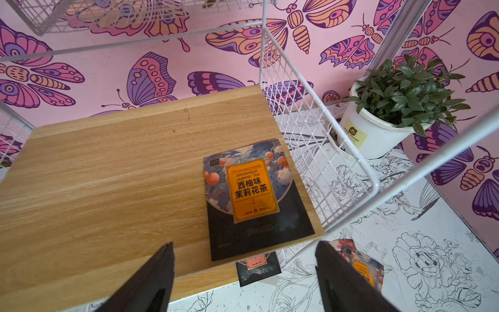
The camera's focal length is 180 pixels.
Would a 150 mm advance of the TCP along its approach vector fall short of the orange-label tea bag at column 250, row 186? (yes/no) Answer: No.
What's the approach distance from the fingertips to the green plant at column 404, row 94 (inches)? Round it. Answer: Something like 11 in.
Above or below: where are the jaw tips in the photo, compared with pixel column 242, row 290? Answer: The jaw tips appear above pixel column 242, row 290 in the photo.
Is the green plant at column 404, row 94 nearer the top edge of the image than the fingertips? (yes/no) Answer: Yes.
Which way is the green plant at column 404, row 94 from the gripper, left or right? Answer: Hmm, right.
